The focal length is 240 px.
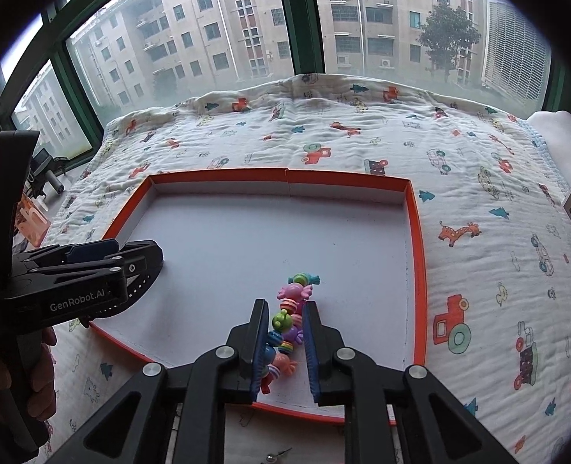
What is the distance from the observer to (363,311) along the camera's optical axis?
15.4cm

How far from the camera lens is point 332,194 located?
225 mm

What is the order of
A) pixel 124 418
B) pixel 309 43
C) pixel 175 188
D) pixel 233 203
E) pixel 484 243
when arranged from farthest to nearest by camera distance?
1. pixel 309 43
2. pixel 175 188
3. pixel 233 203
4. pixel 484 243
5. pixel 124 418

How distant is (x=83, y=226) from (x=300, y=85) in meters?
0.435

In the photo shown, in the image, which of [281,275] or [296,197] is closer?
[281,275]

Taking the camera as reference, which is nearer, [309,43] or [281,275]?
[281,275]

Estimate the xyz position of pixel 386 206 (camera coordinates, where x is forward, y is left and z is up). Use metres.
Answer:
(0.212, -0.096, 0.025)

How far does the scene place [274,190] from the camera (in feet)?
0.787

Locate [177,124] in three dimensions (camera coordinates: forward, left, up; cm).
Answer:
(41.0, 21.5, 21.6)

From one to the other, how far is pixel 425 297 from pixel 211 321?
0.492 feet

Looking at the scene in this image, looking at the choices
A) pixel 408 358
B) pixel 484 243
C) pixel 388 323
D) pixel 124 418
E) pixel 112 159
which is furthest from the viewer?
pixel 112 159

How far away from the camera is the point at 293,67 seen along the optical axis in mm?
379

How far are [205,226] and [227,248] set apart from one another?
4.1cm

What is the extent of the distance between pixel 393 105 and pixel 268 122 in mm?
216

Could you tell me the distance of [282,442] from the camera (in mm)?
105

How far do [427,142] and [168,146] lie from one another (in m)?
0.409

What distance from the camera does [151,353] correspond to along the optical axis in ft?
0.500

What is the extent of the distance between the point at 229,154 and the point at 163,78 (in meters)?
0.326

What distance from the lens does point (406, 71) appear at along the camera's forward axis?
1.116ft

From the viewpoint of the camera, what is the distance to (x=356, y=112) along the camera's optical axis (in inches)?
13.13

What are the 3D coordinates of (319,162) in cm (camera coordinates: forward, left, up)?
(26.8, -3.9, 8.0)

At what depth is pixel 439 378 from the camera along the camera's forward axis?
0.112 meters

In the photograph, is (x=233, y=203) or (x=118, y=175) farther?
(x=118, y=175)
